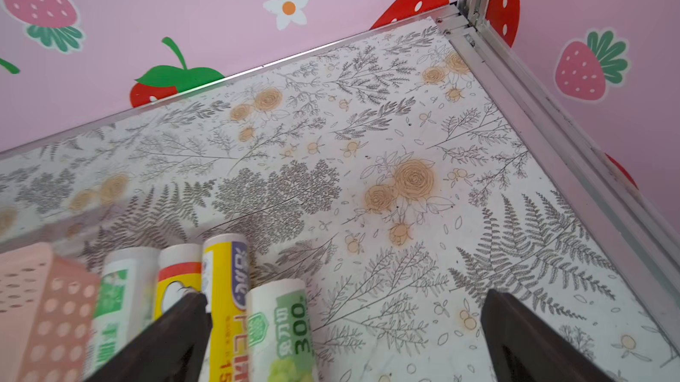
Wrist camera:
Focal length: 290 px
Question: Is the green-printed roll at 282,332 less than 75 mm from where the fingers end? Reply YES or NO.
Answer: NO.

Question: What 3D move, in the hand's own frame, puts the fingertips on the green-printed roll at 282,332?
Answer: 46 mm left, 117 mm down, 69 mm forward.

